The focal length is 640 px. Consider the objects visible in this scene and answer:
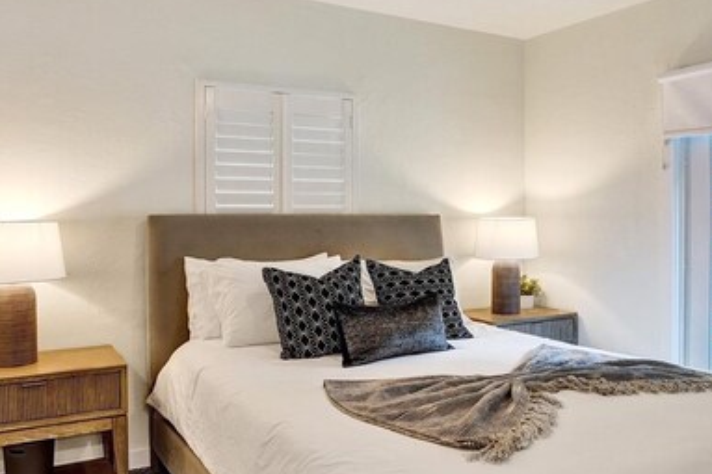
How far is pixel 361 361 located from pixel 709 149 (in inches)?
94.2

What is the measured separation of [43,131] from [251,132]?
41.8 inches

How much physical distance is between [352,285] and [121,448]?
1263 mm

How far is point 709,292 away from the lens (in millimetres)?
3657

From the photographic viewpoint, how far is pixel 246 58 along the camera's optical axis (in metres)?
3.62

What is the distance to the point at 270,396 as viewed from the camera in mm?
2220

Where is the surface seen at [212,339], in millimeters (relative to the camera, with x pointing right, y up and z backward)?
(-698, -496, -3141)

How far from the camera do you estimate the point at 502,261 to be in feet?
13.8

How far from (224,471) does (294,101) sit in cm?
218

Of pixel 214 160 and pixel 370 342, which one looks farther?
pixel 214 160

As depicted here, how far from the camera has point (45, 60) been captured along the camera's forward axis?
3115 millimetres

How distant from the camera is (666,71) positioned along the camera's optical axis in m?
3.69

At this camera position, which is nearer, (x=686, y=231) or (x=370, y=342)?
(x=370, y=342)

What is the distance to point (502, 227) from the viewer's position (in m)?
4.17

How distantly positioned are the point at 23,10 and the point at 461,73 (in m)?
2.70

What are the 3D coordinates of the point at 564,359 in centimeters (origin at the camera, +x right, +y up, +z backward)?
(84, -49, -260)

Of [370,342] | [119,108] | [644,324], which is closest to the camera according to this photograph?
[370,342]

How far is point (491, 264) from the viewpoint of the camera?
4.55m

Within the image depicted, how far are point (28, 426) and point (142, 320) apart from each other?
0.80m

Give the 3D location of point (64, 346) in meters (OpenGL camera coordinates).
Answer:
(-1.44, -0.54, -3.18)

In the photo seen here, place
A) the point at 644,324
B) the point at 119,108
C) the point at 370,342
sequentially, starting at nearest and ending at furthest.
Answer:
the point at 370,342 < the point at 119,108 < the point at 644,324

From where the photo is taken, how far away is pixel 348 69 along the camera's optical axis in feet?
13.0
